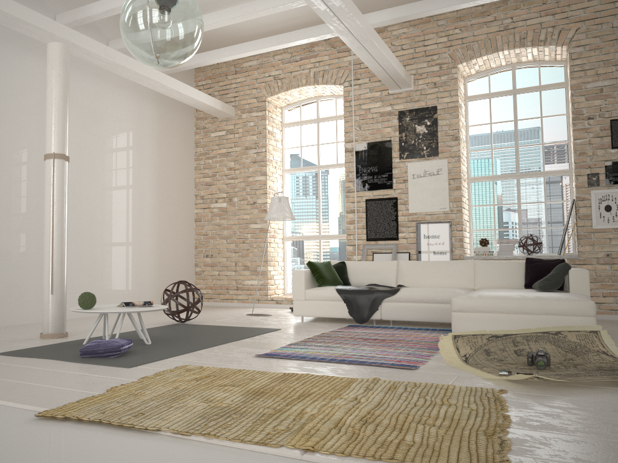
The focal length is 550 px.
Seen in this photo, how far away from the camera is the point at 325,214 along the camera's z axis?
1014 cm

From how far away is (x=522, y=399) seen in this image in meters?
3.18

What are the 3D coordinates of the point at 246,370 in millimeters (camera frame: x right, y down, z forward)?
(-432, 963, 3832)

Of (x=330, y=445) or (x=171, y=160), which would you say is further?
(x=171, y=160)

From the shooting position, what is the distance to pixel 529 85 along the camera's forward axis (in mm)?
8984

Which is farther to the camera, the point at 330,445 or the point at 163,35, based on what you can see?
the point at 163,35

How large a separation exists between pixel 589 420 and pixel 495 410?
15.4 inches

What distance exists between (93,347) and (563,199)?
7186 mm

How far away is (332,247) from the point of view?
396 inches

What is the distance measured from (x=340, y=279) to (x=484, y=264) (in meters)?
1.79

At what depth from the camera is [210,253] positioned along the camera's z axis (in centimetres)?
1023

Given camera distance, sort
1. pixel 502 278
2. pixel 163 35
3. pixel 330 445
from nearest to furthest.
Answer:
1. pixel 330 445
2. pixel 163 35
3. pixel 502 278

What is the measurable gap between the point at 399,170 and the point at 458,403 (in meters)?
6.26

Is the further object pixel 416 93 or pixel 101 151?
pixel 416 93

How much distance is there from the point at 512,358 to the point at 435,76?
5.60 m

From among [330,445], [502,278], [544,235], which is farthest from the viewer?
[544,235]

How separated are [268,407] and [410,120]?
22.5 feet

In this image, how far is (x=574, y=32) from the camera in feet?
26.7

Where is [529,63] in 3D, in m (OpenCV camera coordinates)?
(3.32, -2.56, 8.96)

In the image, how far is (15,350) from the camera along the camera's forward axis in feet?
14.8

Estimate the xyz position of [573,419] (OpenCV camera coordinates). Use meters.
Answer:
(1.22, 0.88, 2.78)

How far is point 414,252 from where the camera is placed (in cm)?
881

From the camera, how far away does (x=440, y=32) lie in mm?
8836
